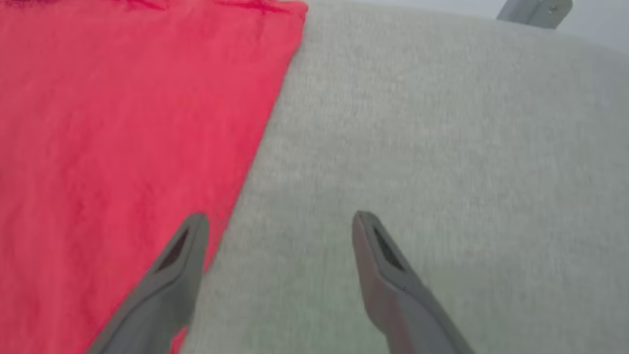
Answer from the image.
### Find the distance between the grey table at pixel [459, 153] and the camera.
Approx. 0.250 m

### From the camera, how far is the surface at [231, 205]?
Approx. 0.213 m

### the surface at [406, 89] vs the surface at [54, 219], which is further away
The surface at [406, 89]

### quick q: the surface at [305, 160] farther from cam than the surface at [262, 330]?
Yes

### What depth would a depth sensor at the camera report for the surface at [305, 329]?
Approx. 0.197 m

